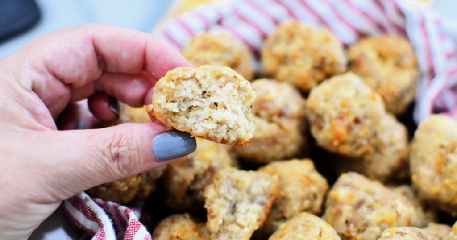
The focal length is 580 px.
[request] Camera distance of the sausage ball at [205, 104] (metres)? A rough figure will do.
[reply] The sausage ball at [205, 104] sits about 0.25 metres away.
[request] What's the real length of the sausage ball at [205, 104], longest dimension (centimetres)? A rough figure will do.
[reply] Around 4 centimetres, longest side.
